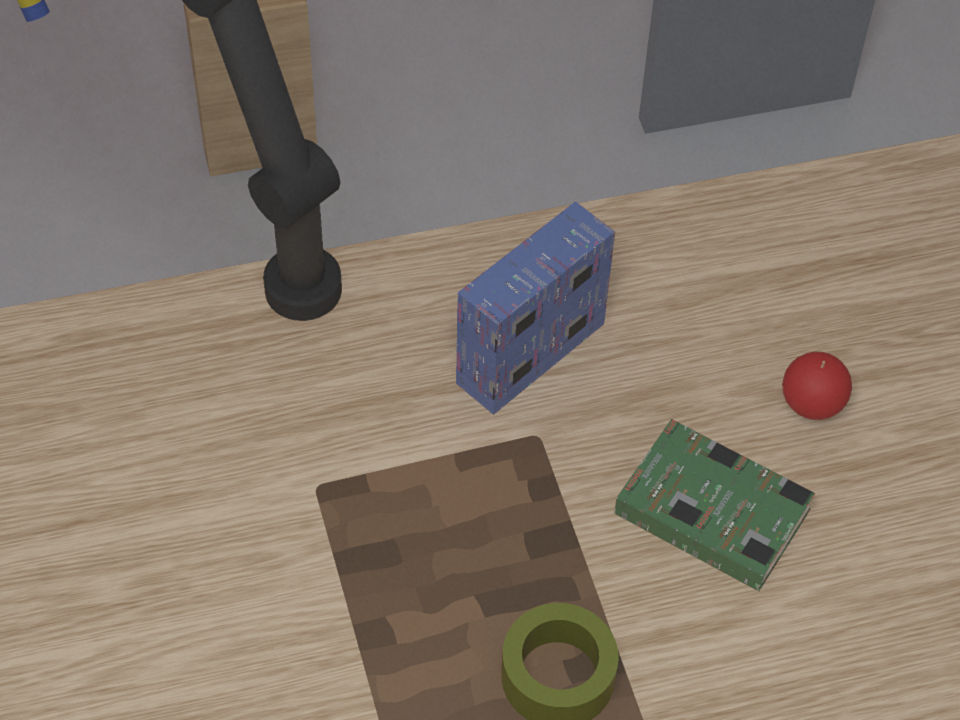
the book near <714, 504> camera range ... 2.0 metres
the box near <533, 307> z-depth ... 2.0 metres
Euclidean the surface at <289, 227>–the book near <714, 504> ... 0.5 metres
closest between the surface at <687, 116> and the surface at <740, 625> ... the surface at <740, 625>
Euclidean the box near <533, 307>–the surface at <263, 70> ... 0.4 metres
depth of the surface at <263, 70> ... 2.0 metres
